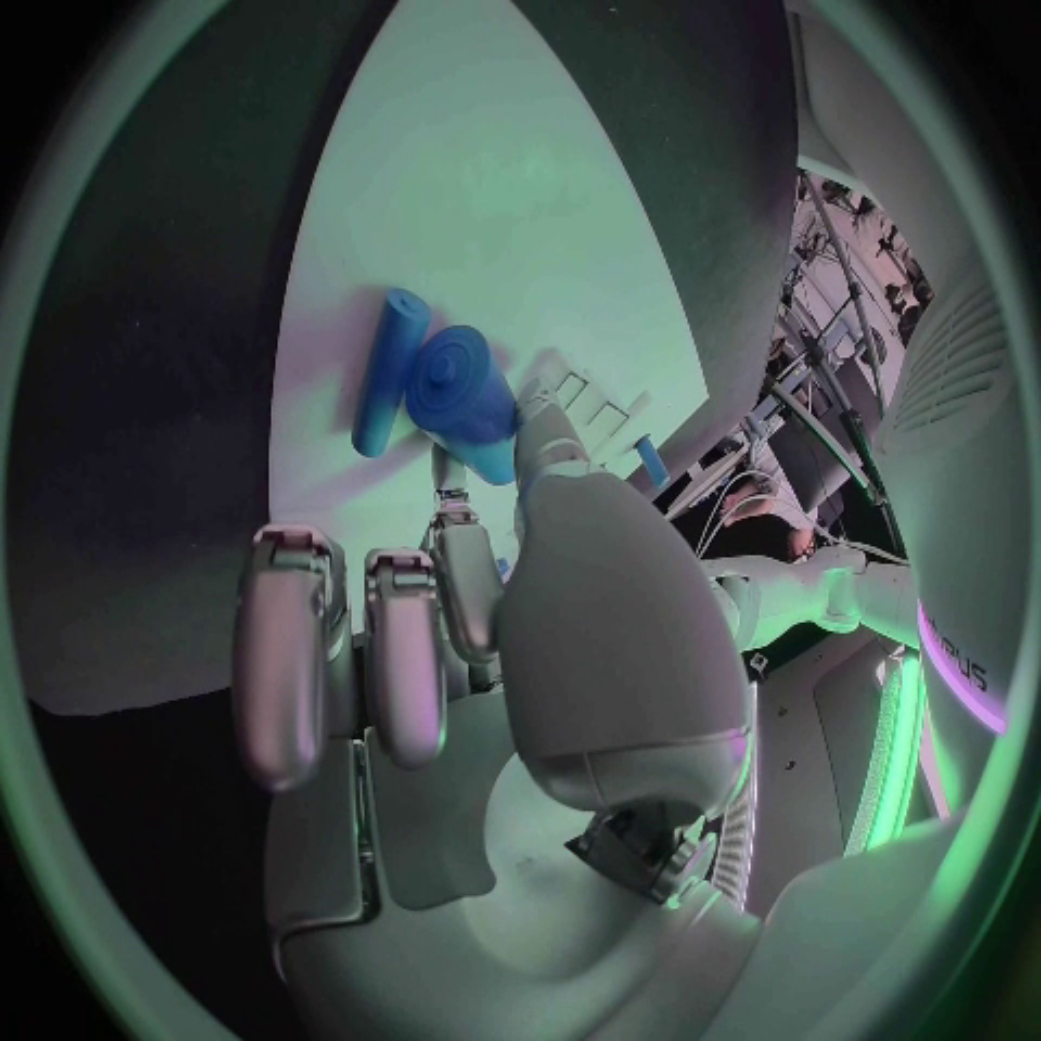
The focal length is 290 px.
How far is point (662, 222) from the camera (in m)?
0.10
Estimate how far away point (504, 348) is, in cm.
11.7
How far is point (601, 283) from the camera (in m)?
0.11
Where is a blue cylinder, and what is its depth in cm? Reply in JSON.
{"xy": [402, 324], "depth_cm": 7.2}
